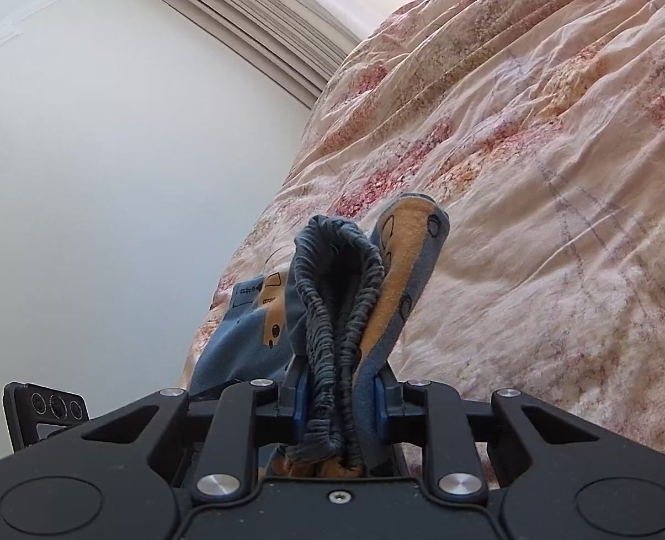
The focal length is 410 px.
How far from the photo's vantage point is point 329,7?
224.1cm

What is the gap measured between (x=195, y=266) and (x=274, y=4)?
1797mm

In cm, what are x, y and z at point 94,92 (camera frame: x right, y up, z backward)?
(-133.3, 98.3, -187.3)

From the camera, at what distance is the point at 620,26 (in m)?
0.284

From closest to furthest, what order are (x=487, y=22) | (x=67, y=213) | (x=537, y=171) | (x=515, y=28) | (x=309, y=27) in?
(x=537, y=171), (x=515, y=28), (x=487, y=22), (x=67, y=213), (x=309, y=27)

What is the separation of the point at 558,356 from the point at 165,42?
114.35 inches

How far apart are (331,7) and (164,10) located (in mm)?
1252

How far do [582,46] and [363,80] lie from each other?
865 millimetres

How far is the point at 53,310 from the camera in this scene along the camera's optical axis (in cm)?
145.5

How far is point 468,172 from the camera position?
0.392 m

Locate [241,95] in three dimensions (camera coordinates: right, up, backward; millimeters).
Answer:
(-609, 1156, -2529)

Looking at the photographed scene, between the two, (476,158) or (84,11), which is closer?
(476,158)

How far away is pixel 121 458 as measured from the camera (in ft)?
0.193

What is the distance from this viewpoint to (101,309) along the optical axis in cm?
158.9

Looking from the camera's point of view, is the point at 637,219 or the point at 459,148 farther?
the point at 459,148

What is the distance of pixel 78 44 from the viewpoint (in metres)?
1.885

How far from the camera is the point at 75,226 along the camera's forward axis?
1623 mm

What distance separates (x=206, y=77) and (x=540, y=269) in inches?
105.52

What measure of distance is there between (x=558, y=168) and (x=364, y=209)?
0.357 m

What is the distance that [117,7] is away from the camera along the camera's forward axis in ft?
7.033

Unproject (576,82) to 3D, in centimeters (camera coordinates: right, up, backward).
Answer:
(22.4, 17.3, -30.3)

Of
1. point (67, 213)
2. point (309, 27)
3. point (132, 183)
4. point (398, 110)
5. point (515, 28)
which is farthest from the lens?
point (309, 27)
